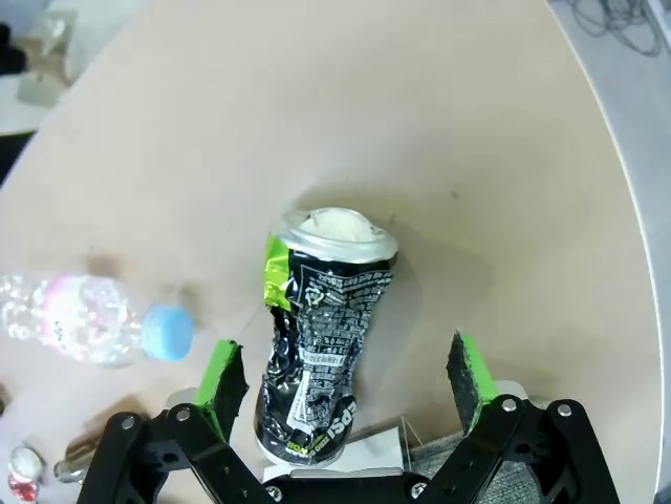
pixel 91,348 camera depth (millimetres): 192
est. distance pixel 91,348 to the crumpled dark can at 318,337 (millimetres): 141
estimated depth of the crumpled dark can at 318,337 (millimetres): 167
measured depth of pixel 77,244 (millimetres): 227
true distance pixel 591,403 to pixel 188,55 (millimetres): 329
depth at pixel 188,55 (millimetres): 178
